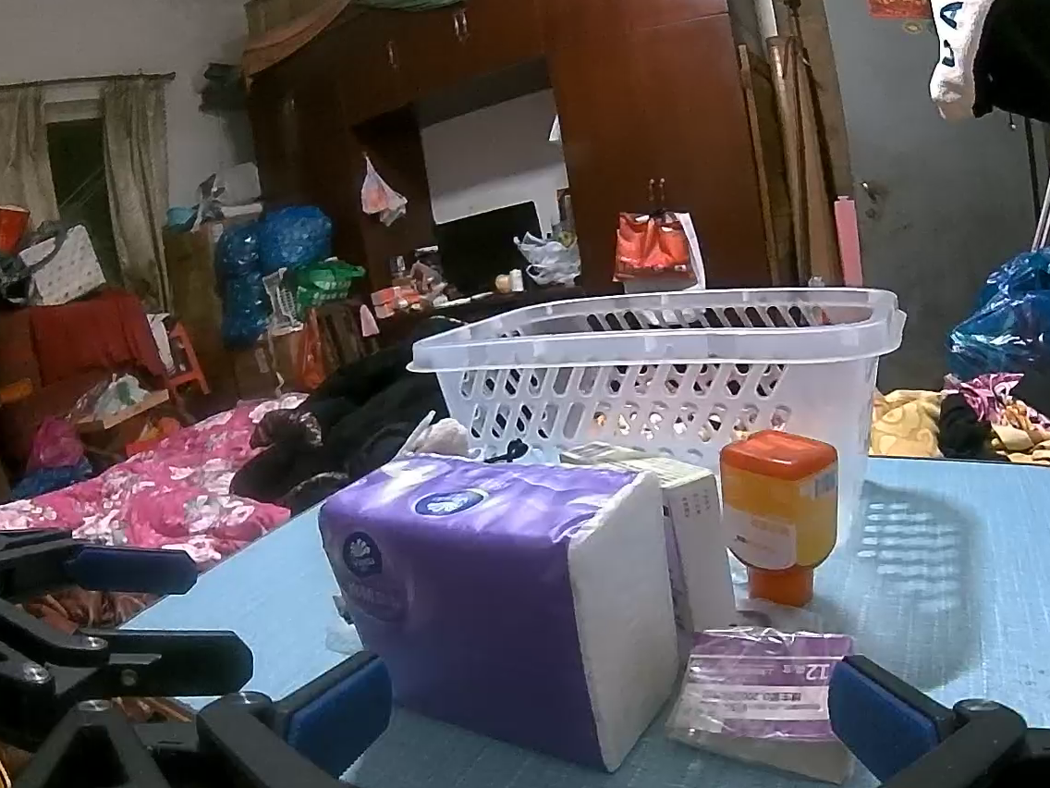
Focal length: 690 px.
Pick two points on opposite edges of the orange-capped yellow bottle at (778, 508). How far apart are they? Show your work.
Actual size: about 8.1 cm
Opposite edges: (778, 431), (778, 603)
Size in the image = 603 - 431 = 172 px
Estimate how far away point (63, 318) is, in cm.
224.2
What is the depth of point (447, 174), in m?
3.31
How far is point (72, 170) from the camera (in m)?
2.49
